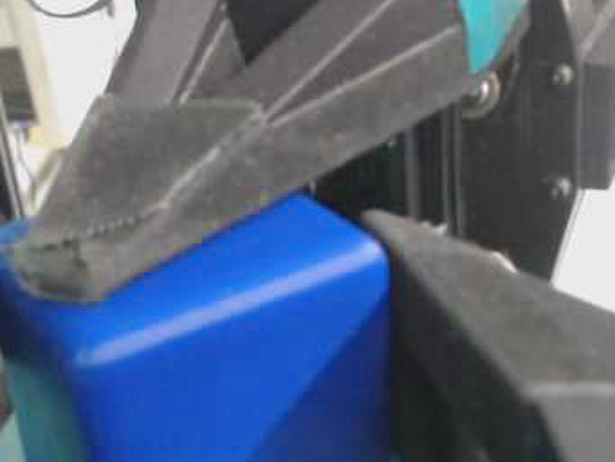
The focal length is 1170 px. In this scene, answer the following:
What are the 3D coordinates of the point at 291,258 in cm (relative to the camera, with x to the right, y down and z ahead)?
(-0.2, 0.3, 12.9)

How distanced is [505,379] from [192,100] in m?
0.06

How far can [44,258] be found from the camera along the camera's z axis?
12.7cm

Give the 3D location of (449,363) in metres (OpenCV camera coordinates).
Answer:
(0.014, 0.013, 0.117)

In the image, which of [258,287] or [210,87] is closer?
[258,287]

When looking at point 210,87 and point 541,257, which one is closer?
point 210,87

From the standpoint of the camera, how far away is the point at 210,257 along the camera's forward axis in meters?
0.13

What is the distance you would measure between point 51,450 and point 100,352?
0.02 m

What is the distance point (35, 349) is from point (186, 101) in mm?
38

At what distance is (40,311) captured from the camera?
123 mm

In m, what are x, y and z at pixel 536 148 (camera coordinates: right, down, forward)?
(0.042, -0.015, 0.222)

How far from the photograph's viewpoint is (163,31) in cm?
16.2

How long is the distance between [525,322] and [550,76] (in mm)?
115

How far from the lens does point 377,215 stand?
0.15 m

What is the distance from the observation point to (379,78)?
154 millimetres

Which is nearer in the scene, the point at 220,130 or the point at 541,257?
the point at 220,130

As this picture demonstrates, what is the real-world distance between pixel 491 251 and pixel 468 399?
12.2 cm

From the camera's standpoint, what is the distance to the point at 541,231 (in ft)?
0.75

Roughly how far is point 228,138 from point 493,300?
0.04 meters

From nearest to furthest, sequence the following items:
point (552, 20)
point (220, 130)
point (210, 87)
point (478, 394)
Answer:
point (478, 394)
point (220, 130)
point (210, 87)
point (552, 20)

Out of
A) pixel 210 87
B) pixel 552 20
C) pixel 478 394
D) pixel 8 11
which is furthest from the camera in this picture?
pixel 8 11

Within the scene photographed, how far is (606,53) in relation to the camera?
0.22m

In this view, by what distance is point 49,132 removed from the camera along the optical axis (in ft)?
3.04
